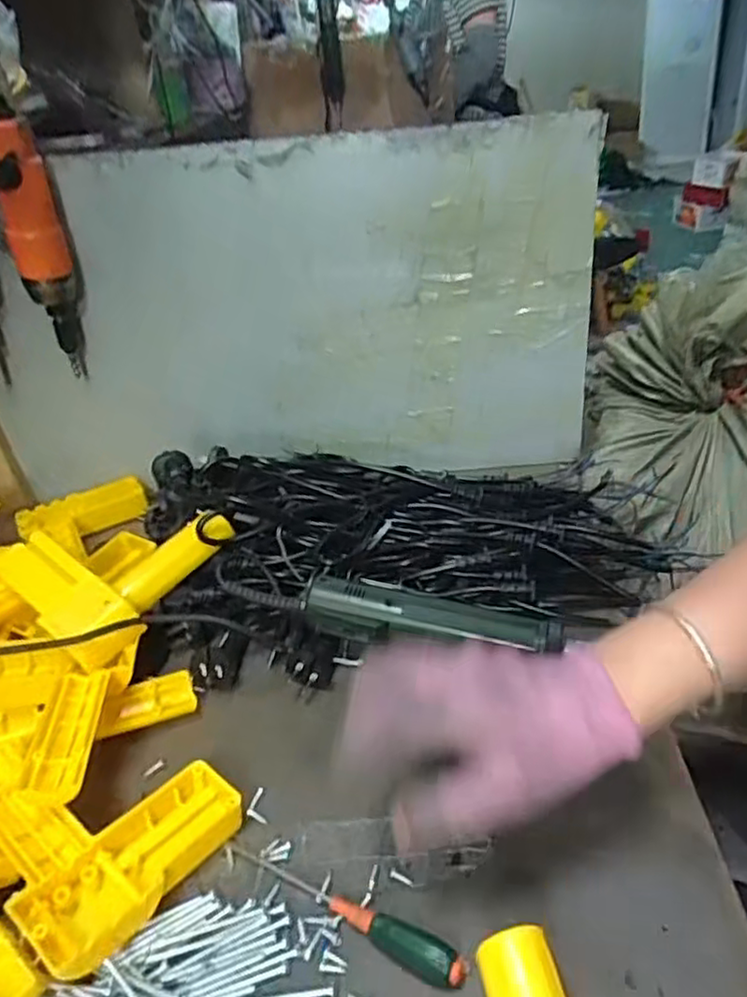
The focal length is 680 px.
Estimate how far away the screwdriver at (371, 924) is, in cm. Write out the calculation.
Opposite edges: (236, 845), (455, 990)
True span across the line of sight ≈ 13.8 cm
Span in pixels = sqrt((455 - 236)^2 + (990 - 845)^2) = 263 px
Distance from the camera = focal length * true span / span in pixels = 680 * 13.8 / 263 = 35.7 cm
